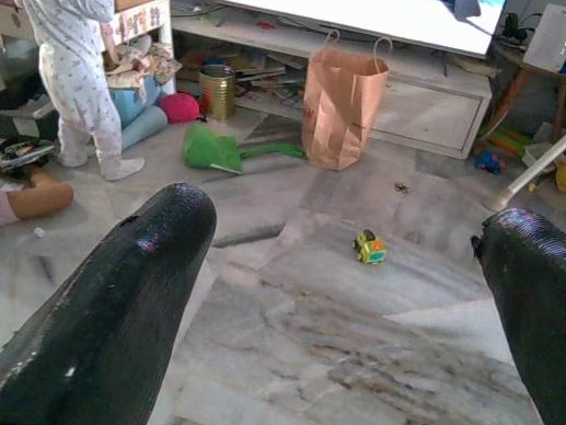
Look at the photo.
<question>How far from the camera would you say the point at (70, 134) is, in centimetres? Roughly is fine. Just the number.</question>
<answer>135</answer>
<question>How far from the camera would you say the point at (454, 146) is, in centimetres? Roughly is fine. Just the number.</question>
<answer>167</answer>
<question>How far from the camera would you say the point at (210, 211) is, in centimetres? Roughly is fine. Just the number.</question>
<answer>11</answer>
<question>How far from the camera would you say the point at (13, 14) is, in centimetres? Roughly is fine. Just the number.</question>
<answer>134</answer>
